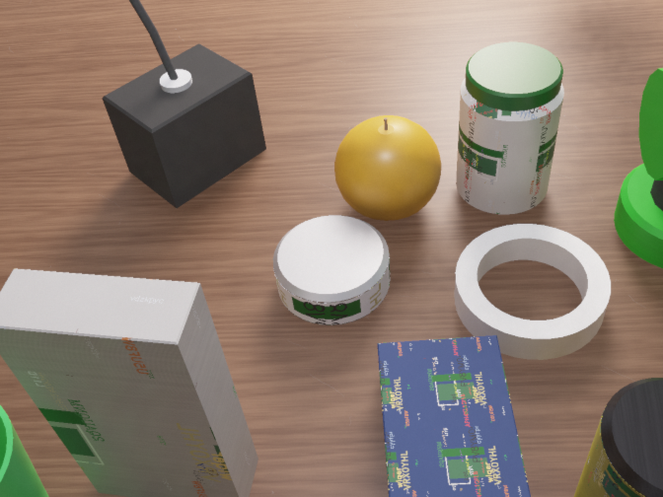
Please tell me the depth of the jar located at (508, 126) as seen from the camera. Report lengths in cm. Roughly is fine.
53 centimeters.
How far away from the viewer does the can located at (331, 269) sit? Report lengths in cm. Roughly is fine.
53 centimeters.
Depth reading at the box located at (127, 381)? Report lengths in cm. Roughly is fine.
36 centimeters.
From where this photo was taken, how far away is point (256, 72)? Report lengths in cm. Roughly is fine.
77 centimeters.
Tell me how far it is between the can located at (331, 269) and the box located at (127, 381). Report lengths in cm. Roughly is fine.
21 centimeters.
